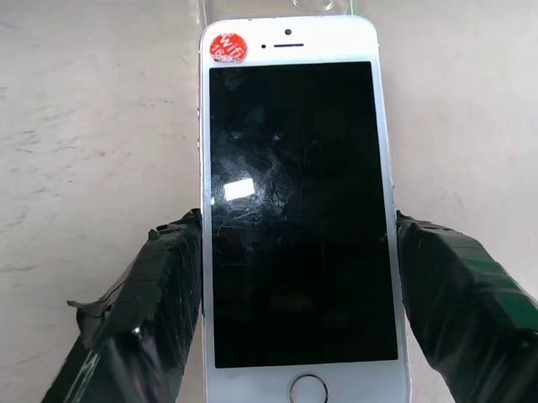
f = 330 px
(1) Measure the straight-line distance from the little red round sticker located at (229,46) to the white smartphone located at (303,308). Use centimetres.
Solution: approximately 8 cm
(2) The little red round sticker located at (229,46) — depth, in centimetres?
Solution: approximately 10 cm
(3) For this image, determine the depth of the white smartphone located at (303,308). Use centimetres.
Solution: approximately 9 cm
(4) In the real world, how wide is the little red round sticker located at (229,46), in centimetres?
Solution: approximately 1 cm
